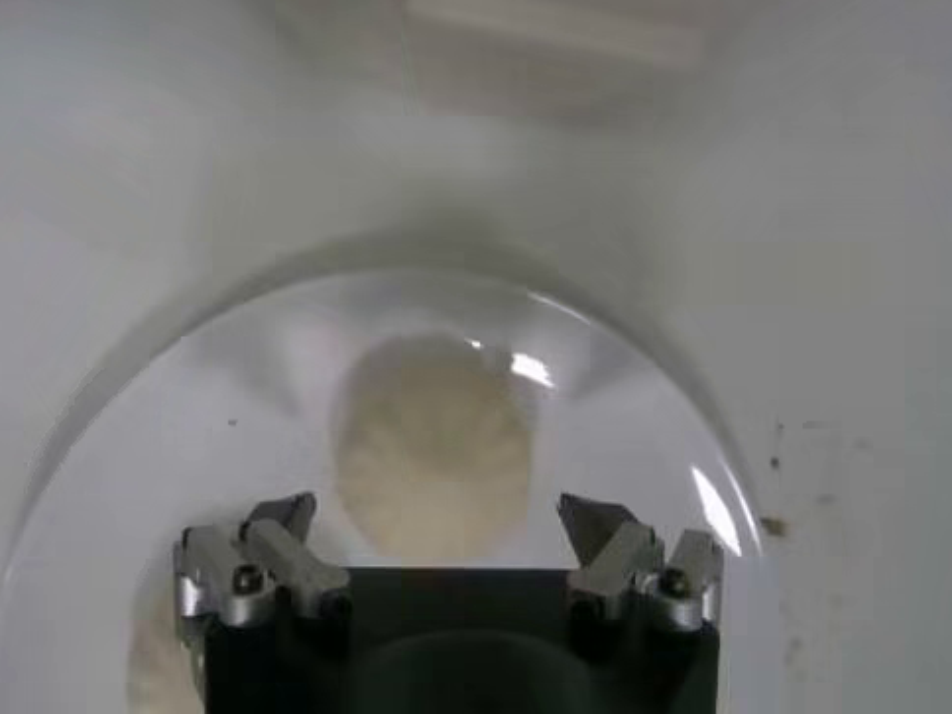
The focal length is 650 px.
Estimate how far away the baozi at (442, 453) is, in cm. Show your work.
True span ≈ 8.3 cm
Endpoints: (337, 453), (530, 453)
Apparent span = 530 − 337 = 193 px
Distance from the camera = focal length × true span / apparent span = 650 × 8.3 / 193 = 28.0 cm
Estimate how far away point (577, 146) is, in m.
0.30
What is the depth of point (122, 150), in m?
0.27
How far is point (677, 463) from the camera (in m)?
0.29
